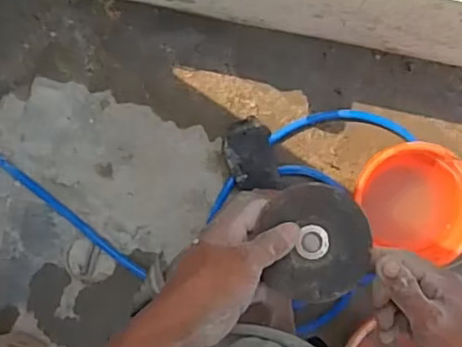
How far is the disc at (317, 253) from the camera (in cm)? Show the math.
Opposite edges: (313, 182), (313, 306)
Real size ~ 10.2 cm
Size in the image = 306 - 182 = 124 px
Focal length ~ 600 px
Distance = focal length * real size / size in the image = 600 * 10.2 / 124 = 49.4 cm
